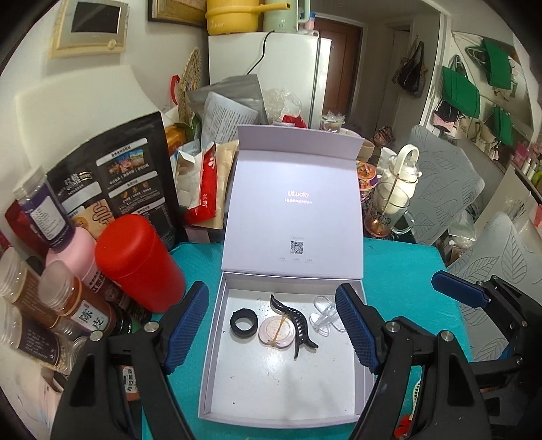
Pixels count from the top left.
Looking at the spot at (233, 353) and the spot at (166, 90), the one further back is the spot at (166, 90).
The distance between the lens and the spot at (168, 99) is 0.528 m.
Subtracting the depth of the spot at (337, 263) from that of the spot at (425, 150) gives 0.313 m.
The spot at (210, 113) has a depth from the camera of 0.423 m.
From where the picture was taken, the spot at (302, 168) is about 0.352 m away.
